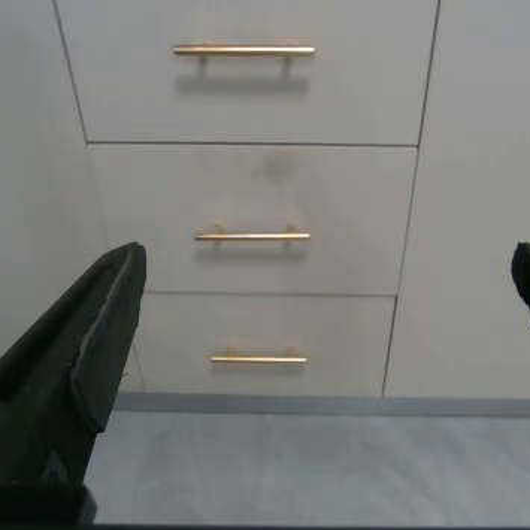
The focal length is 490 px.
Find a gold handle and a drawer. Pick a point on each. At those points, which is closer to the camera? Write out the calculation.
Gold handle: pixel (227, 359), depth ≈ 79.1 cm
Drawer: pixel (339, 96), depth ≈ 54.7 cm
Compare the depths: 54.7 < 79.1
Answer: drawer
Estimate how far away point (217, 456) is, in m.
0.83
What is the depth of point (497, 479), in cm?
79.1
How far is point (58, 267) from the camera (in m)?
0.70
